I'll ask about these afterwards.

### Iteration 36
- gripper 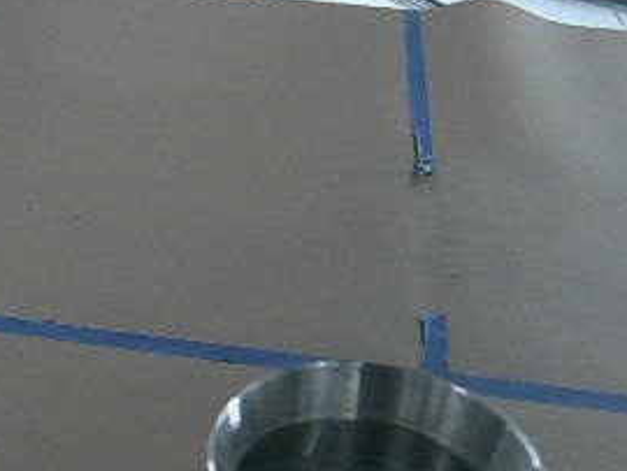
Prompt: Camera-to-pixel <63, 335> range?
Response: Pixel <63, 335> has a depth from the camera of 368 mm.

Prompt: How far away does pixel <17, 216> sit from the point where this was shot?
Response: The scene depth at pixel <17, 216> is 435 mm.


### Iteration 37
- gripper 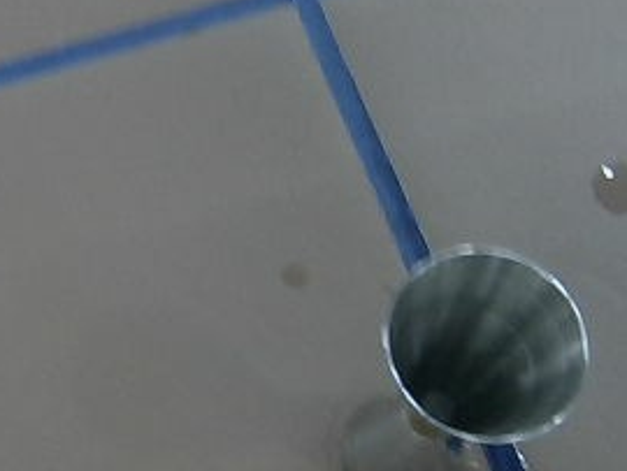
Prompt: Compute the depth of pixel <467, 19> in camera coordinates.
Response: Measured from the camera, pixel <467, 19> is 439 mm away.

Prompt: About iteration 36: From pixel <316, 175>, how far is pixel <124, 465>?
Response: The real-world distance between pixel <316, 175> and pixel <124, 465> is approximately 214 mm.

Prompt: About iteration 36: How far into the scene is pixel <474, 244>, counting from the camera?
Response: The z-distance from the camera to pixel <474, 244> is 454 mm.

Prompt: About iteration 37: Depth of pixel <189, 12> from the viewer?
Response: Relative to the camera, pixel <189, 12> sits at a depth of 430 mm.

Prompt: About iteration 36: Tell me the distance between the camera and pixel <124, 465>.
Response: The distance between the lens and pixel <124, 465> is 314 mm.

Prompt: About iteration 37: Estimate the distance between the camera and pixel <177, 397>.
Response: The distance between the lens and pixel <177, 397> is 367 mm.

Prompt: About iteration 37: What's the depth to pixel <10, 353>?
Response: The scene depth at pixel <10, 353> is 368 mm.

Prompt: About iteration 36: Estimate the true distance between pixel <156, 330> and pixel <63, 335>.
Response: Pixel <156, 330> and pixel <63, 335> sit about 33 mm from each other.

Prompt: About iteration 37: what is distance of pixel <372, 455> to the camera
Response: The scene depth at pixel <372, 455> is 354 mm.

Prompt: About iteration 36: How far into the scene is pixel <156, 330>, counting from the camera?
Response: From the lens, pixel <156, 330> is about 376 mm away.

